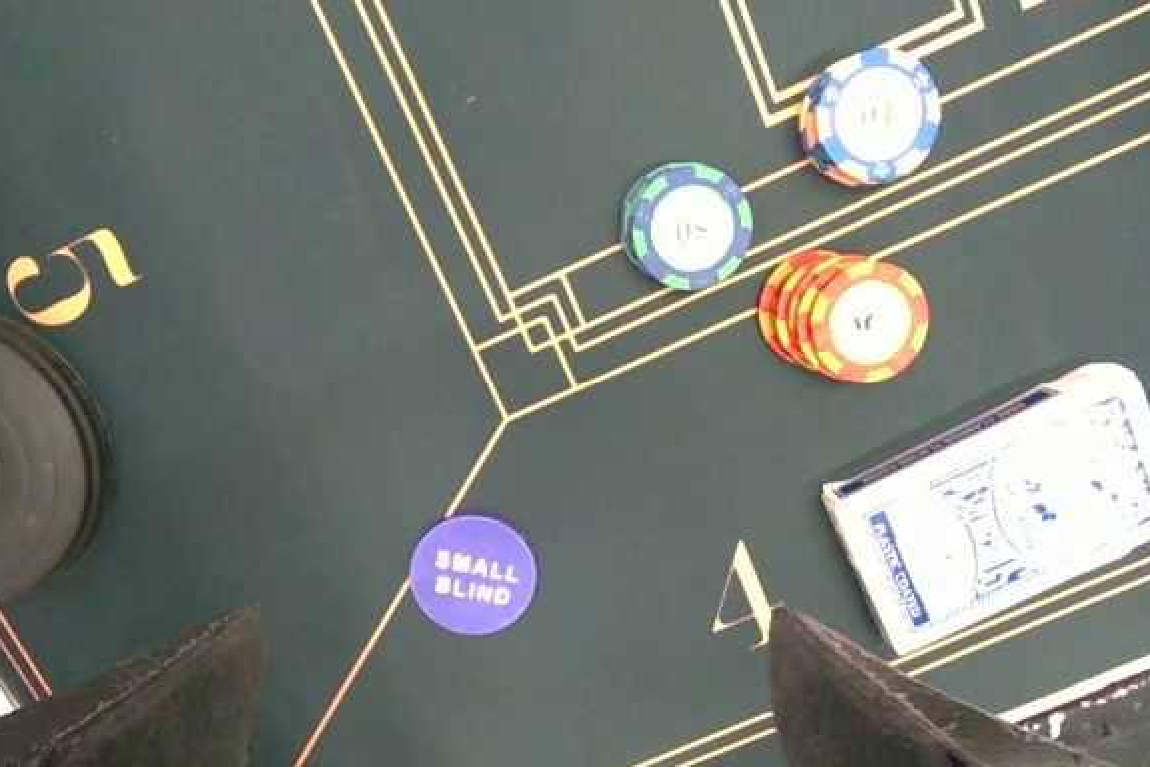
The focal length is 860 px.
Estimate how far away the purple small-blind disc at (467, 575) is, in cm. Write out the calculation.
Actual size ≈ 4.7 cm
Opposite edges: (410, 575), (536, 575)
Size in pixels = 536 - 410 = 126 px
Distance = focal length × actual size / size in pixels = 860 × 4.7 / 126 = 32.1 cm
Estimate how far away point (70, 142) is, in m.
0.288
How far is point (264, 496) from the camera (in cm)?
31.9
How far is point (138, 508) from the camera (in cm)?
31.9
